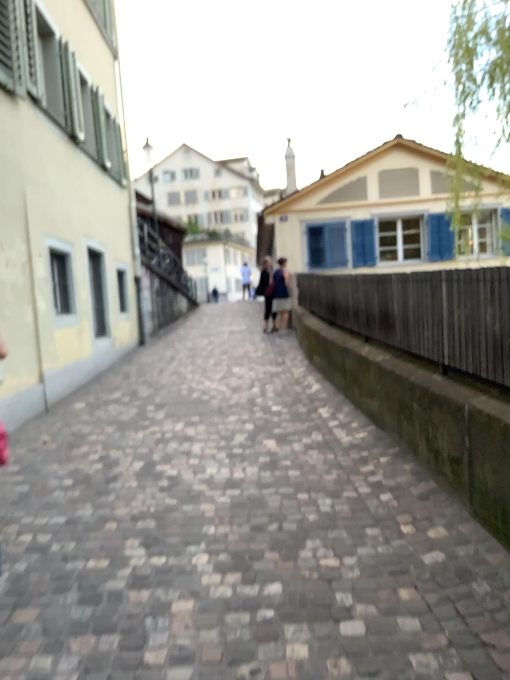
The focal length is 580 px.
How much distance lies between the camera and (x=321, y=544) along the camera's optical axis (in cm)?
288

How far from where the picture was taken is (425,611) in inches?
91.2

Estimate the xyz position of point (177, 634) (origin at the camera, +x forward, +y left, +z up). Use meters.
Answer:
(2.21, 0.29, -1.16)

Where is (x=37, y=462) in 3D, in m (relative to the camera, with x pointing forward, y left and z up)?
(4.16, 1.56, -0.94)

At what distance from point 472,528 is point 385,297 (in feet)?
7.30

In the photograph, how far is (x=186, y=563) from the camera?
2.73 m

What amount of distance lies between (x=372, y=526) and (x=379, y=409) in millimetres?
1795

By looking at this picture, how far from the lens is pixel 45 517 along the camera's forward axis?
3.25 m

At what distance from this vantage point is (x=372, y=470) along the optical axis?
151 inches

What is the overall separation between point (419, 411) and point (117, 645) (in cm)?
238

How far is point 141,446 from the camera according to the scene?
4.49 metres

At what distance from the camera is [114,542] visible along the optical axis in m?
2.96

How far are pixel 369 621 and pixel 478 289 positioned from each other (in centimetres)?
174

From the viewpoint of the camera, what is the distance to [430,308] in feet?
12.3

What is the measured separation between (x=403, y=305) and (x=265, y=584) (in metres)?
2.41

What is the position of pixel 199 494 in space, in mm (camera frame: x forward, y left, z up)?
(3529, 335, -990)

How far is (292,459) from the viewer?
411 cm

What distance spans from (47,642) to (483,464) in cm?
216
